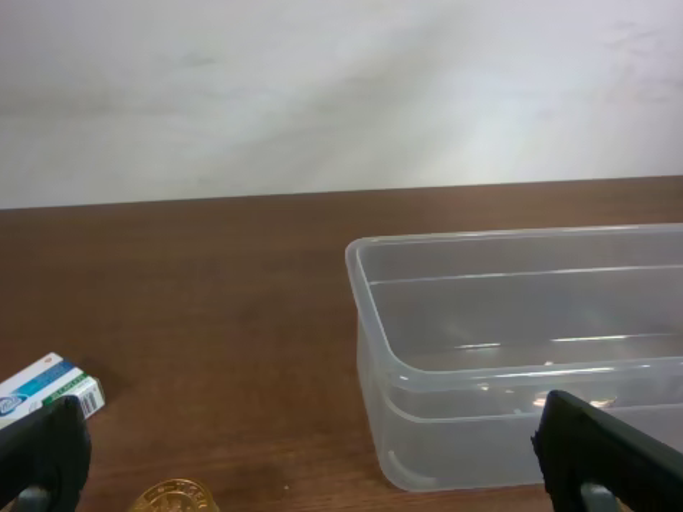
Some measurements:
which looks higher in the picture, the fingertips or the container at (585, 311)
The container at (585, 311)
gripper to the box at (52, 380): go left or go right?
Left
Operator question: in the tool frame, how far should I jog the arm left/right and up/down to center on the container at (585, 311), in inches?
Right: 8.1 inches, then down: 4.8 inches
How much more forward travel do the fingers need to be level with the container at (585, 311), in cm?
22.9 centimetres
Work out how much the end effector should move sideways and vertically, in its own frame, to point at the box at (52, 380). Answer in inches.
Left: 6.8 inches, then down: 5.3 inches
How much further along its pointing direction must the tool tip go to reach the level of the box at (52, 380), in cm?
16.3 centimetres
